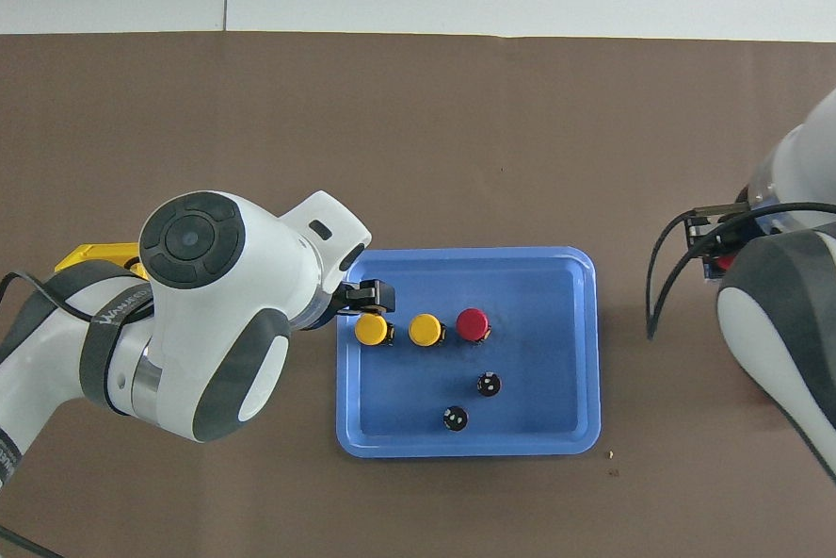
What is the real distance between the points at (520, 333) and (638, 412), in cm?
18.6
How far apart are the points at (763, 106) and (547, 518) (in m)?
0.628
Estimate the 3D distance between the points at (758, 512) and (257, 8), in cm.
96.0
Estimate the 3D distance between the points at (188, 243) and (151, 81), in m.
0.604
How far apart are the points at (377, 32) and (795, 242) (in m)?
0.716
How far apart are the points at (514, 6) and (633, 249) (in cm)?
38.4
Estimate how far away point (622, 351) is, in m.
0.849
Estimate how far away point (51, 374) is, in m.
0.450
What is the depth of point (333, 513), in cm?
83.2
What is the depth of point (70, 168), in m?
0.883
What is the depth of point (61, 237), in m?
0.874
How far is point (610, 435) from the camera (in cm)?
83.8
